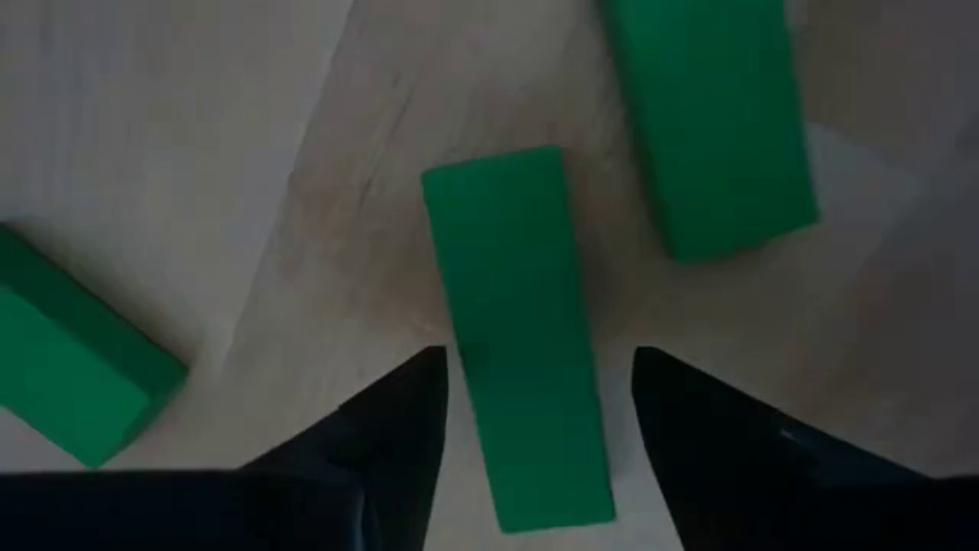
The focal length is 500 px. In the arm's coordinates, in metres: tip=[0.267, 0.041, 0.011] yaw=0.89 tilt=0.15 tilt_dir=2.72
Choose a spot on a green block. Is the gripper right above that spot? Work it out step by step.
Green block: pixel (494, 198)
Going straight down, the gripper lands at: (540, 361)
Error right in the image ≈ -0.011 m
Error up in the image ≈ 0.035 m
Image right, in the arm's axes = (cos(yaw), sin(yaw)) = (cos(0.89), sin(0.89)) = (0.629, 0.777)
Image up, in the arm's axes = (-sin(yaw), cos(yaw)) = (-0.777, 0.629)
Move = error right * image right + error up * image up = -0.011 * (0.629, 0.777) + 0.035 * (-0.777, 0.629) = (-0.034, 0.013) m
Target = tip + move = (0.267, 0.041) + (-0.034, 0.013) = (0.233, 0.054) m
Length of the move = sqrt((-0.034)^2 + 0.013^2) = 0.036 m
Lined up (within 0.02 m)? 0.036 >= 0.02, so no
